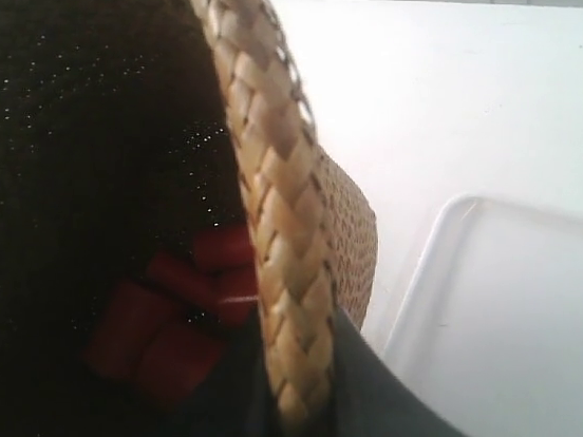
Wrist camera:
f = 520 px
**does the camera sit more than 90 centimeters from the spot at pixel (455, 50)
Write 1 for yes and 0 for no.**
0

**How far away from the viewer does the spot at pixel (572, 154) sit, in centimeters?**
41.9 centimeters.

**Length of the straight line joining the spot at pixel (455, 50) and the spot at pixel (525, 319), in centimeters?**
28.3 centimeters.

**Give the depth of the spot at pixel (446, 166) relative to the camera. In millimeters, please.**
441 millimeters.

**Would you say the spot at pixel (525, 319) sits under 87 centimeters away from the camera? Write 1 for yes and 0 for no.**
1

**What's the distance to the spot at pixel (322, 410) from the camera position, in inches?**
3.1 inches.

